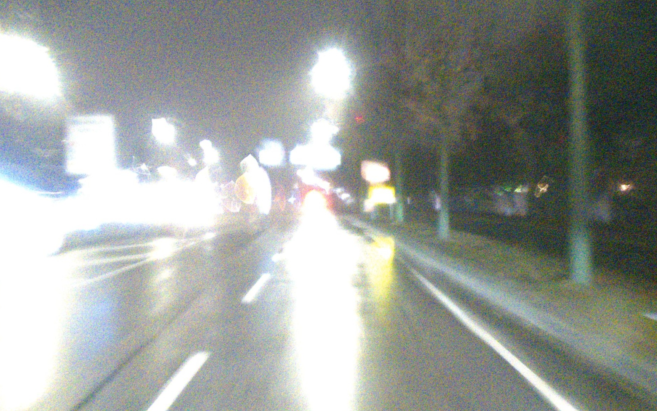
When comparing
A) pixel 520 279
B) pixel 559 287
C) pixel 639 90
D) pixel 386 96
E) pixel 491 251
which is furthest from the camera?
pixel 386 96

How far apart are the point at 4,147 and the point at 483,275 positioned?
17019 mm

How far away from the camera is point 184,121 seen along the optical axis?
33.2 m

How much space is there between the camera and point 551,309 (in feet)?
24.8

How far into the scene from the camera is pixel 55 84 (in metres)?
21.5

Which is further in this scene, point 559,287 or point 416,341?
point 559,287

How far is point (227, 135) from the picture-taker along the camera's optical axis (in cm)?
7279

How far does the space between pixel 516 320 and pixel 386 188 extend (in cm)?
2599

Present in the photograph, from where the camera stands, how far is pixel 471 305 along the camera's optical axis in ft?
29.3

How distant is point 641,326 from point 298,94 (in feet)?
224

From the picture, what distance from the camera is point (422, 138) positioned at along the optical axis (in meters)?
33.4

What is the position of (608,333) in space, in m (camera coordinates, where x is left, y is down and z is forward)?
(-2.89, 1.25, 6.29)

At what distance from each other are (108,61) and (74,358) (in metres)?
17.9

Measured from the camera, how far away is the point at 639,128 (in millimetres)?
23316

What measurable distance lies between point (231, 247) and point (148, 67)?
775 centimetres

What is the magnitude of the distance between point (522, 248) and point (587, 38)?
250 inches

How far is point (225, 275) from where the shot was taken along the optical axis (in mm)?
11867

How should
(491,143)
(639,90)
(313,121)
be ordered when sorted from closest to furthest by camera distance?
(639,90) < (491,143) < (313,121)

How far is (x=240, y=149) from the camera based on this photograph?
73.1 m

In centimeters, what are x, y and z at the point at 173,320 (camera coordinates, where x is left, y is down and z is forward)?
(190, 134, 763)

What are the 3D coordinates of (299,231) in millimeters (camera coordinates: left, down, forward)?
(3454, 2959, 74037)

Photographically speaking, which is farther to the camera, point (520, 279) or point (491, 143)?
point (491, 143)
